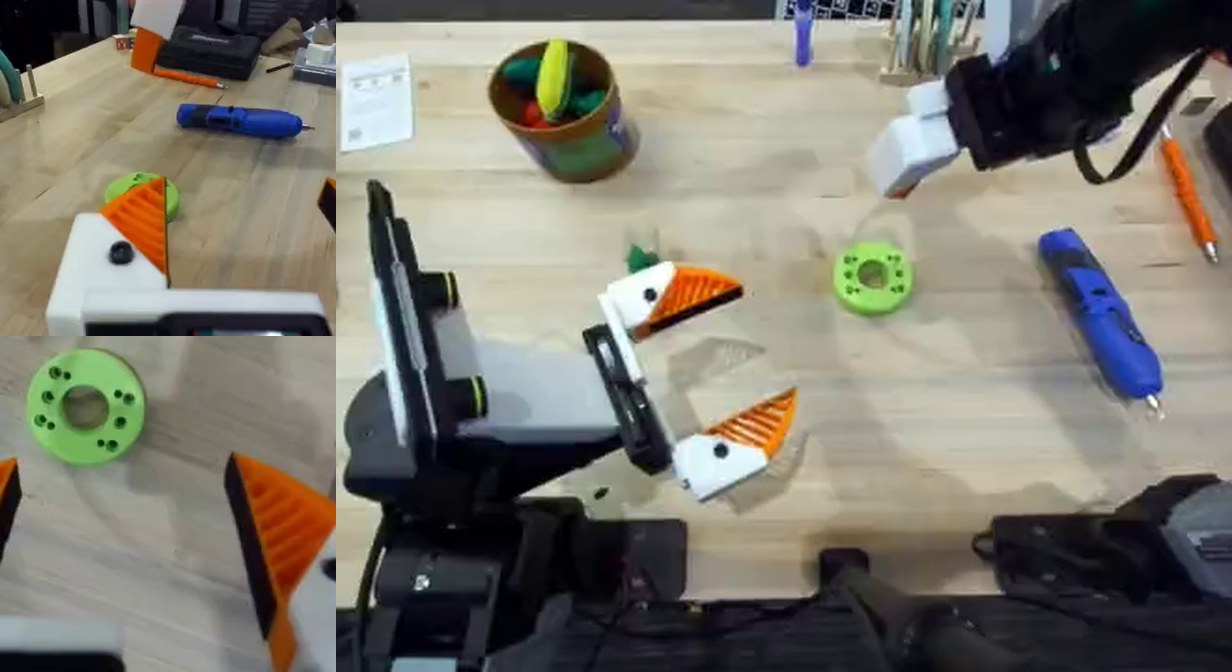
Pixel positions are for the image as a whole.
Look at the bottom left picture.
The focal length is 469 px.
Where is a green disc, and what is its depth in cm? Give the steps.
Location: (85, 407)
Edges: (27, 406), (144, 406)
Span in the image = 144 - 27 = 117 px
True span: about 8.7 cm
Depth = focal length * true span / span in the image = 469 * 8.7 / 117 = 34.9 cm
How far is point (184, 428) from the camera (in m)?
0.366
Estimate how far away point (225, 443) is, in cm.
36.6
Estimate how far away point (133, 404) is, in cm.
34.4
